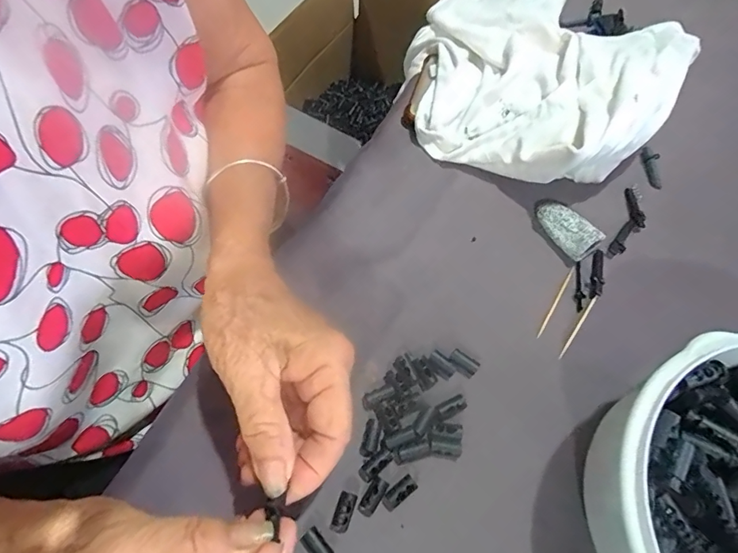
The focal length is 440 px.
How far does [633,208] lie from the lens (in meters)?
0.336

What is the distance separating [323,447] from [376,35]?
2.815ft

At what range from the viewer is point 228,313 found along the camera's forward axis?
209mm

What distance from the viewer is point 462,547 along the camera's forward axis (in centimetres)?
24.7

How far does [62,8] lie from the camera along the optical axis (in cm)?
17.2

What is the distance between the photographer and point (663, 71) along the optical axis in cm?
33.5

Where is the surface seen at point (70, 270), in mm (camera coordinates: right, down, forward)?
(-150, -3, 220)

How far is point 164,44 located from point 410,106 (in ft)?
0.641

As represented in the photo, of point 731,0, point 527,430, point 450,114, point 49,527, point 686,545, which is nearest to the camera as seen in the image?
point 49,527

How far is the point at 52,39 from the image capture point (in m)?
0.169

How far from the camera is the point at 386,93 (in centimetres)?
91.9

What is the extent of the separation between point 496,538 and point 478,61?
1.154 ft

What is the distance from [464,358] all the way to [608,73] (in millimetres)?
232

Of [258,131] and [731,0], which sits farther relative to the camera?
[731,0]

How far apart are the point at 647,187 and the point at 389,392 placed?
258mm

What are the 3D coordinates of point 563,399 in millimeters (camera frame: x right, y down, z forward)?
(119, 76, 274)

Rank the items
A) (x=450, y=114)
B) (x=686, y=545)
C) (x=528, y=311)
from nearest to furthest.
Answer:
(x=686, y=545), (x=528, y=311), (x=450, y=114)

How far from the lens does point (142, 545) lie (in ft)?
0.553

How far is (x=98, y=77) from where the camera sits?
0.625 ft

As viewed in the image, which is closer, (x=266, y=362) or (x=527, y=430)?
(x=266, y=362)

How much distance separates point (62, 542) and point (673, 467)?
262 mm

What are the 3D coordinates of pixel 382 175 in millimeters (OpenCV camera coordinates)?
(10, -79, 349)

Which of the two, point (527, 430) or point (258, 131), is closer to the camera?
point (527, 430)
